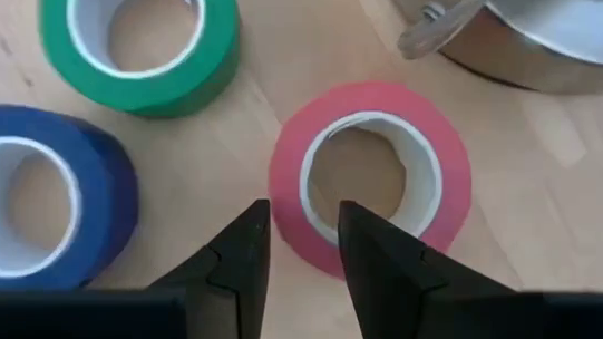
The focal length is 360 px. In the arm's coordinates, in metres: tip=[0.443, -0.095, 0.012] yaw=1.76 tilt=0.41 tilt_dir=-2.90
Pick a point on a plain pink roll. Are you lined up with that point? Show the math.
Plain pink roll: pixel (362, 96)
Where the gripper would land: (308, 216)
Gap right in the picture ≈ 0.017 m
Gap up in the picture ≈ 0.037 m
Picture right, in the arm's axes = (cos(yaw), sin(yaw)) = (cos(1.76), sin(1.76)) = (-0.188, 0.982)
Picture up, in the arm's axes = (-sin(yaw), cos(yaw)) = (-0.982, -0.188)
Move = gap right · picture right + gap up · picture up = 0.017 · (-0.188, 0.982) + 0.037 · (-0.982, -0.188) = (-0.040, 0.010) m
Goal = tip + move = (0.443, -0.095) + (-0.040, 0.010) = (0.403, -0.085) m
Distance to move = √((-0.040)² + 0.010²) = 0.041 m
Lined up (within 0.02 m)? 0.041 ≥ 0.02, so no
